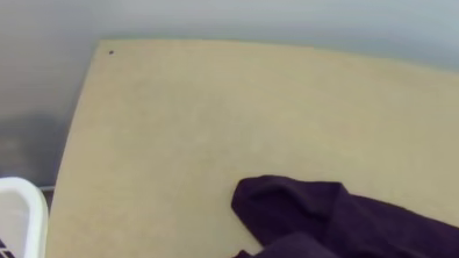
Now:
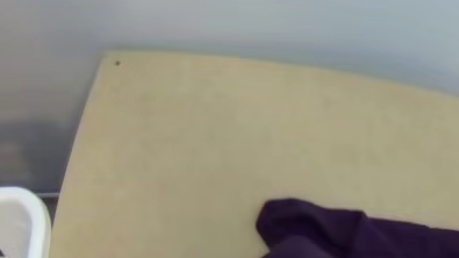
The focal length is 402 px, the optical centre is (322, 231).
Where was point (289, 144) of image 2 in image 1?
[282, 124]
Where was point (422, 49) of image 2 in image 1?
[415, 26]
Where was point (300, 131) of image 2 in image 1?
[292, 112]
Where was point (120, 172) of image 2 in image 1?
[114, 159]
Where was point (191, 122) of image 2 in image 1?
[183, 107]
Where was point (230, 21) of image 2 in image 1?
[220, 6]
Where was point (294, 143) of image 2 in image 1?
[287, 123]
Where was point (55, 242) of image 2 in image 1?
[51, 230]
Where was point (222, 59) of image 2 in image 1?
[214, 44]
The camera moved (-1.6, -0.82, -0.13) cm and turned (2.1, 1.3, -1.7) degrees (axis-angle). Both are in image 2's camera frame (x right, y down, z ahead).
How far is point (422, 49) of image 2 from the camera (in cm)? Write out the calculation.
In image 1: (415, 26)
Lens distortion: too large to triangulate
Estimated depth ≈ 56.7 cm
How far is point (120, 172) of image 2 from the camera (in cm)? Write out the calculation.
In image 1: (114, 159)
Lens distortion: too large to triangulate
Estimated depth ≈ 38.5 cm
